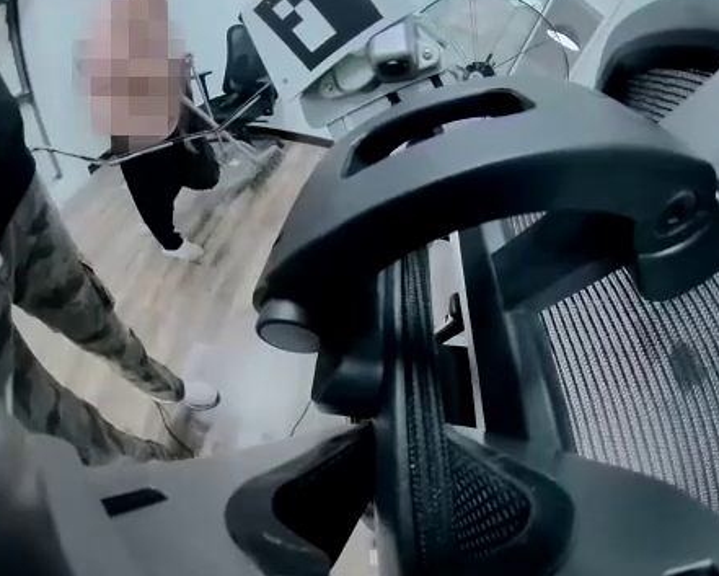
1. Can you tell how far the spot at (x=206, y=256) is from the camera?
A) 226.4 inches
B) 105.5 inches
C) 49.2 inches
C
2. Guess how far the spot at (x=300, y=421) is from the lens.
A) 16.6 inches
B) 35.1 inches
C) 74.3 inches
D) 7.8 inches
B
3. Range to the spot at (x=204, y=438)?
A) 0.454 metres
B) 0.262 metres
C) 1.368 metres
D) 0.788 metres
D
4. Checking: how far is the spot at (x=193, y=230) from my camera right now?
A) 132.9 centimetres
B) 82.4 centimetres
A
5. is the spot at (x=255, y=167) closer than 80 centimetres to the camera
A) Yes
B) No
B
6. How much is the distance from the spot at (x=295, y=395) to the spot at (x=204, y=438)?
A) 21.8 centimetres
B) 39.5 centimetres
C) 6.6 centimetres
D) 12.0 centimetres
B
